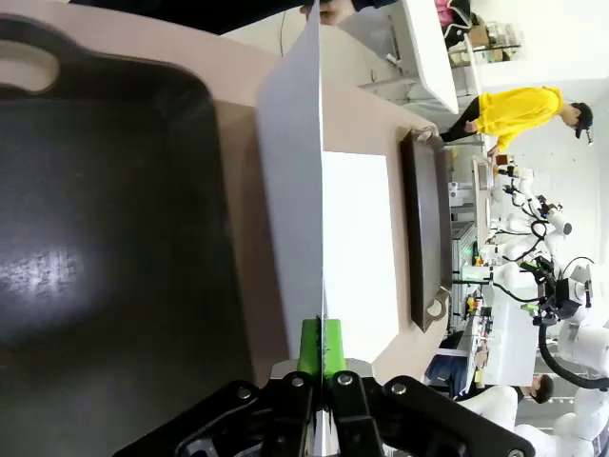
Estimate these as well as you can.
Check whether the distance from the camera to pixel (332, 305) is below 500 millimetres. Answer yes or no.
Yes
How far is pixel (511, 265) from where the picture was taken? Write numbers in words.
Two thousand two hundred seventy-three millimetres
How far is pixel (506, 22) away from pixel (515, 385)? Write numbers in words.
Four thousand two hundred ten millimetres
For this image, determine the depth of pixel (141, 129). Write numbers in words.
One hundred eighty-eight millimetres
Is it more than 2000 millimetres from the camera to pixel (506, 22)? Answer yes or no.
Yes
